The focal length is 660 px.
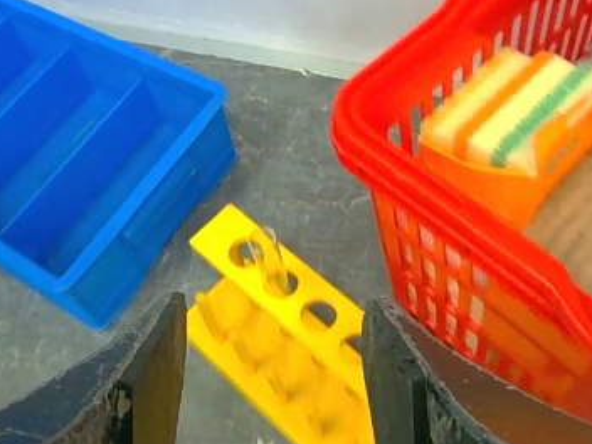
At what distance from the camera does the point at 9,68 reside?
0.622m

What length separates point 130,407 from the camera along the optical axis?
0.092 metres

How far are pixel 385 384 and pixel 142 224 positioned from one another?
0.376 m

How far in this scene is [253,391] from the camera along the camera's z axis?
0.452m

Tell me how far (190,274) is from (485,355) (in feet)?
0.784

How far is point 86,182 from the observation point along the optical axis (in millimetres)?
538

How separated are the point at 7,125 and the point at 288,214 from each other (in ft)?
0.809

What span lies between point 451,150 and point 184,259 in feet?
0.891

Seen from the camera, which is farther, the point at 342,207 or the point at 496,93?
the point at 342,207

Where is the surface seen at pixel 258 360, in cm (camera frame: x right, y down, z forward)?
(-2.7, 9.8, 46.2)

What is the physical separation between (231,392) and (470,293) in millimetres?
212

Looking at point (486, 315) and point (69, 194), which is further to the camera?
point (69, 194)

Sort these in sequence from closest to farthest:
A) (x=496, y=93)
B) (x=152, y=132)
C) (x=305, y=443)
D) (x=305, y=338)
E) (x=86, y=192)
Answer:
(x=496, y=93) → (x=305, y=338) → (x=305, y=443) → (x=86, y=192) → (x=152, y=132)

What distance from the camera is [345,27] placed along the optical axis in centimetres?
60.8

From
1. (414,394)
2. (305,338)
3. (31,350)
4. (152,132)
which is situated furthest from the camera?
(152,132)

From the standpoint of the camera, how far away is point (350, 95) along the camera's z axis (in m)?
0.283

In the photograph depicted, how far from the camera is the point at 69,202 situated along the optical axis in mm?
529

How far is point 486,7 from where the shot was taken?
0.314 m

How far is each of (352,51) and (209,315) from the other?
308 mm

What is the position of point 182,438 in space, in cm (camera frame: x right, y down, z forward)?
(-7.9, 15.0, 45.3)

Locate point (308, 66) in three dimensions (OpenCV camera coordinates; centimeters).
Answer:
(1.2, -14.6, 62.2)

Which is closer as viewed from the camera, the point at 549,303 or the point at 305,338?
the point at 549,303

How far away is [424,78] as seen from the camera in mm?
309
